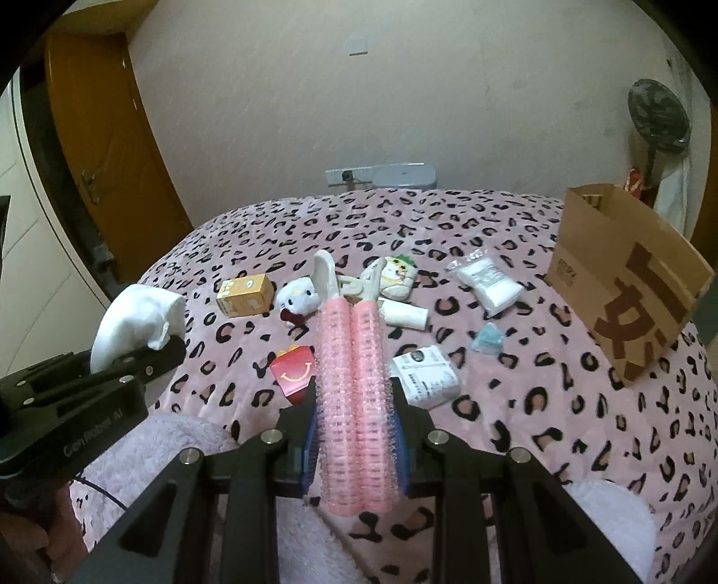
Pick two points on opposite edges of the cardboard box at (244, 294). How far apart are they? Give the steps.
Physical size ≈ 6.2 cm
Edge pixels: (241, 277), (248, 315)
Apparent size = √((248 − 241)² + (315 − 277)²) = 39 px
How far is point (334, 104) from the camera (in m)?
1.035
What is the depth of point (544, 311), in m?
0.327
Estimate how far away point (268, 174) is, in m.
1.381
